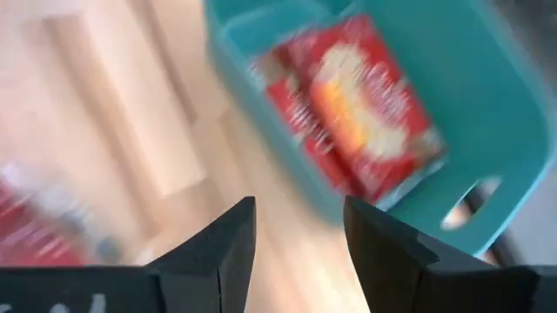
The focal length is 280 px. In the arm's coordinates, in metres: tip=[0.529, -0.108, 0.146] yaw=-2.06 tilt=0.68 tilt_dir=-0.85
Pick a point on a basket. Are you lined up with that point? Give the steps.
Basket: at (487, 105)
Where the gripper would land if lowered straight down: (241, 222)
Gap right in the picture ≈ 0.201 m
Gap up in the picture ≈ 0.100 m
Picture right, in the arm's axes = (cos(yaw), sin(yaw)) = (cos(-2.06), sin(-2.06)) = (-0.470, -0.883)
Picture up, in the arm's axes = (-sin(yaw), cos(yaw)) = (0.883, -0.470)
Move = gap right × picture right + gap up × picture up = 0.201 × (-0.470, -0.883) + 0.100 × (0.883, -0.470) = (-0.006, -0.224) m
Goal = tip + move = (0.529, -0.108) + (-0.006, -0.224) = (0.523, -0.332) m
Distance to move = √((-0.006)² + (-0.224)²) = 0.224 m
Lined up (within 0.02 m)? 0.224 ≥ 0.02, so no
